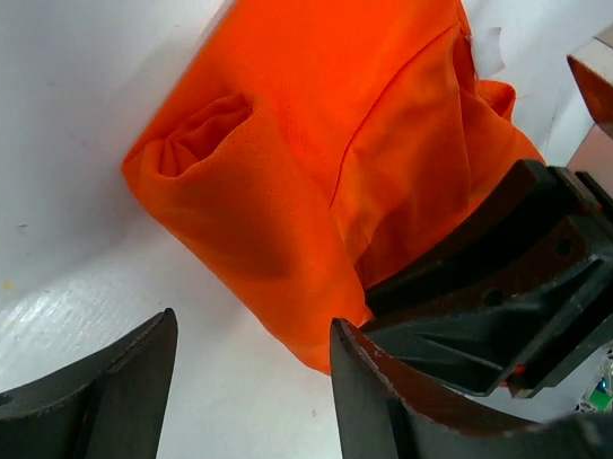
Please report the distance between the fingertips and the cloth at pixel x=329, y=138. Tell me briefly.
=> Close to 4.6 inches.
